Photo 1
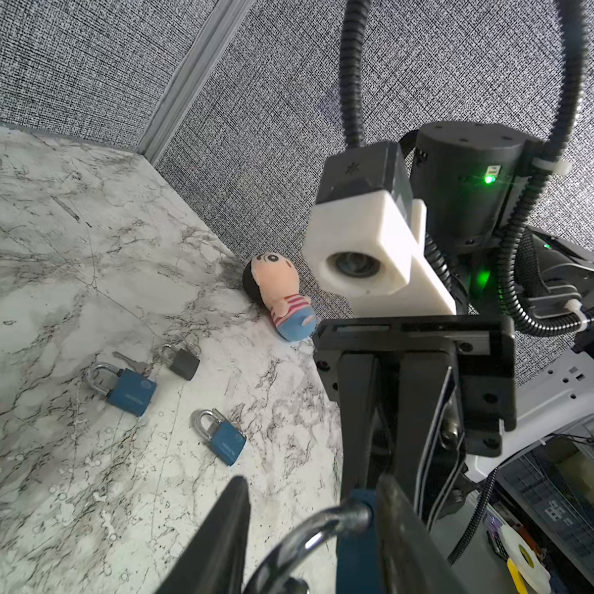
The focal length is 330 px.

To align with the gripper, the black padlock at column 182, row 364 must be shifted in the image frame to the right.
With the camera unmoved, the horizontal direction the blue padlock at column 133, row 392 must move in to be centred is right.
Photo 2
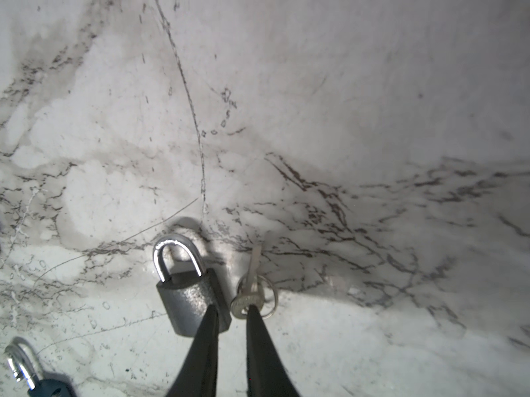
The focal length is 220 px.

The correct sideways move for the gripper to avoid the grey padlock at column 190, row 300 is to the right.
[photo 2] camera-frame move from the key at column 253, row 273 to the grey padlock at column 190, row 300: 2.9cm left, 1.4cm down and 0.5cm forward
